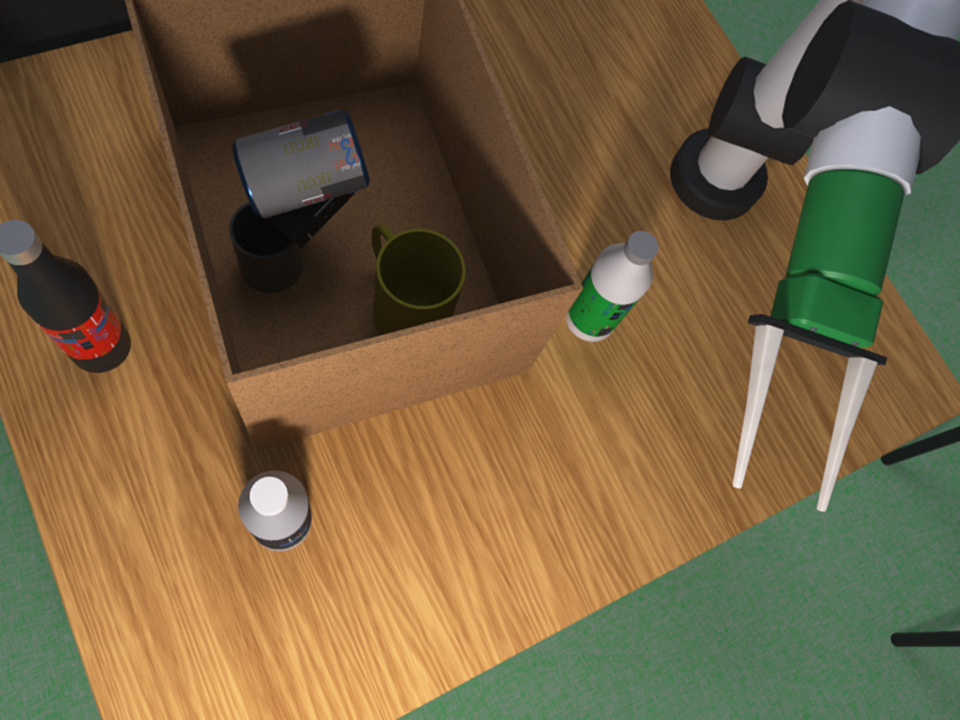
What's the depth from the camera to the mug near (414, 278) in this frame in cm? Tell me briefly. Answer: About 89.0 centimeters from the camera.
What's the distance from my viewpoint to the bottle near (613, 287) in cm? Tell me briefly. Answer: It's roughly 79.1 centimeters from the lens.
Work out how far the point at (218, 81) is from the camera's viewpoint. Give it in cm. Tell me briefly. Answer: Roughly 87.2 centimeters from the viewpoint.
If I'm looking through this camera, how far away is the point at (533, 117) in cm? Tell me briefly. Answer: 100.2 centimeters.
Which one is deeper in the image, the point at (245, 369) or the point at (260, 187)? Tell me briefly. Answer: The point at (245, 369) sits farther back.
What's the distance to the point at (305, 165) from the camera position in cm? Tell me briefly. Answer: Somewhere near 71.2 centimeters.
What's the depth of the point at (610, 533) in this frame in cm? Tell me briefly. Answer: Around 83.7 centimeters.
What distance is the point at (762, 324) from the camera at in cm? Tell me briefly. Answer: 52.7 centimeters, roughly.
